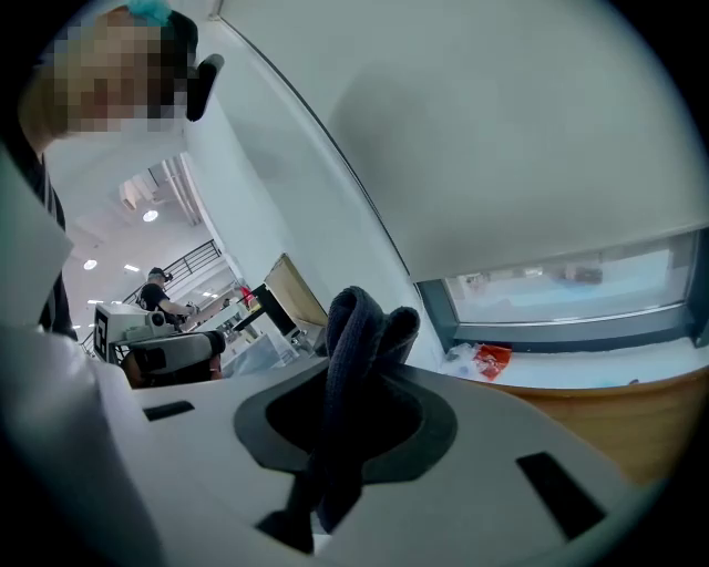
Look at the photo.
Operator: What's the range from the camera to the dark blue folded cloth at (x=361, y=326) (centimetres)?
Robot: ~8.5 centimetres
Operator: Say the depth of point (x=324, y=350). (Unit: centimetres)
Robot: ~30.5 centimetres
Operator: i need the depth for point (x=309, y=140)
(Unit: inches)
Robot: ~14.2 inches
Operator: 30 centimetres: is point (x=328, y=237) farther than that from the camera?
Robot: yes
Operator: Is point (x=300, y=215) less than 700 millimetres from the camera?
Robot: yes
